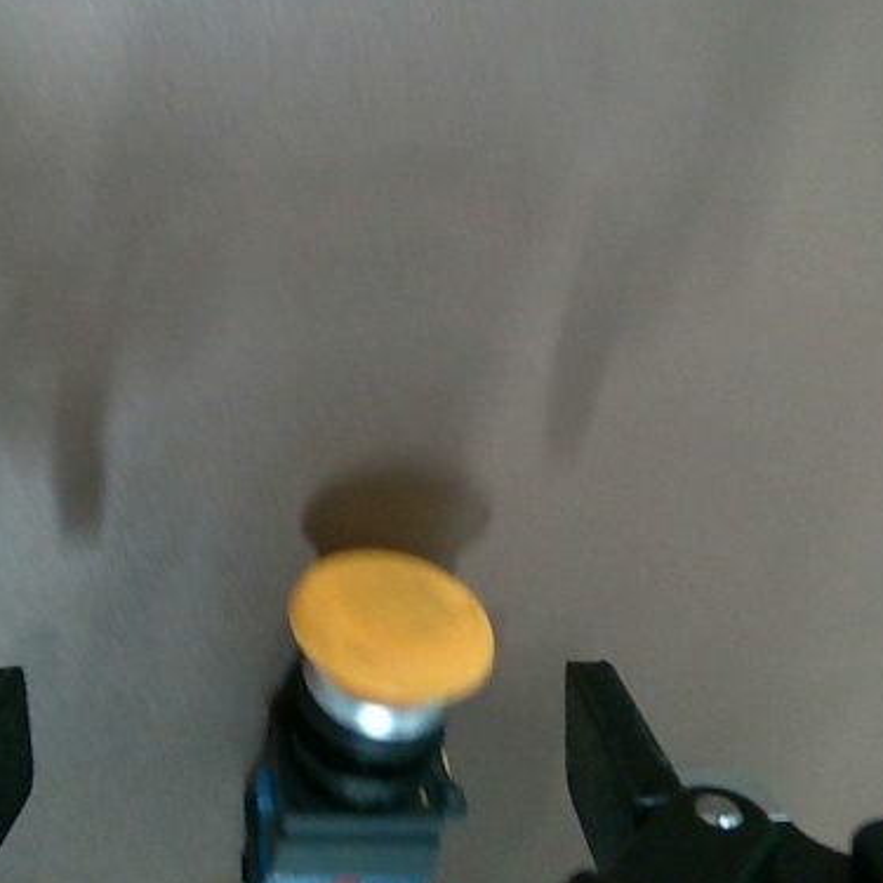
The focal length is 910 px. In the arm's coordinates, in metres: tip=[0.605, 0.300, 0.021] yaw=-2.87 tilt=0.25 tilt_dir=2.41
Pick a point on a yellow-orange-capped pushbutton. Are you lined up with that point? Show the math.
Yellow-orange-capped pushbutton: pixel (387, 622)
Where the gripper would land: (287, 598)
Offset right in the image ≈ 0.018 m
Offset up in the image ≈ 0.008 m (measured in the arm's xy plane; from this camera angle, the point appears below the landing spot)
Image right, in the arm's axes = (cos(yaw), sin(yaw)) = (cos(-2.87), sin(-2.87)) = (-0.963, -0.268)
Image up, in the arm's axes = (-sin(yaw), cos(yaw)) = (0.268, -0.963)
Move = offset right * image right + offset up * image up = 0.018 * (-0.963, -0.268) + 0.008 * (0.268, -0.963) = (-0.015, -0.013) m
New position = tip + move = (0.605, 0.300) + (-0.015, -0.013) = (0.590, 0.287) m
Length of the move = sqrt((-0.015)^2 + (-0.013)^2) = 0.01985 m
Lined up (within 0.02 m)? 0.01985 < 0.02, so yes
